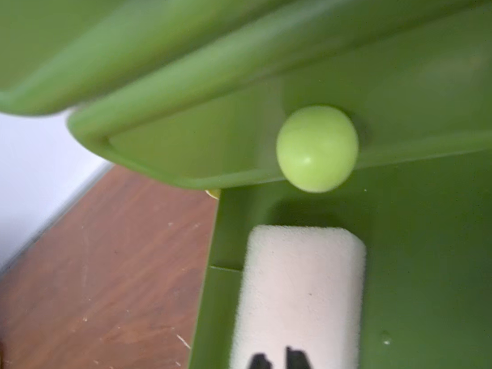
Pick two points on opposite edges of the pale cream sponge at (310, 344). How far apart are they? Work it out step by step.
Actual size ≈ 7.6 cm
Endpoints: (233, 340), (358, 348)
Size in pixels = √((358 - 233)² + (348 - 340)²) = 125 px
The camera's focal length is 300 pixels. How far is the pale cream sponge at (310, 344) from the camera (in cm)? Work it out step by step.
Distance = focal length × actual size / size in pixels = 300 × 7.6 / 125 = 18.2 cm
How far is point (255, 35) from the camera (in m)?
0.062
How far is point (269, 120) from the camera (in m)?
0.095
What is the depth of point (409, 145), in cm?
10.3
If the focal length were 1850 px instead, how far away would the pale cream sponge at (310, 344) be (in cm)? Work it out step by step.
Distance = focal length × actual size / size in pixels = 1850 × 7.6 / 125 = 112.5 cm
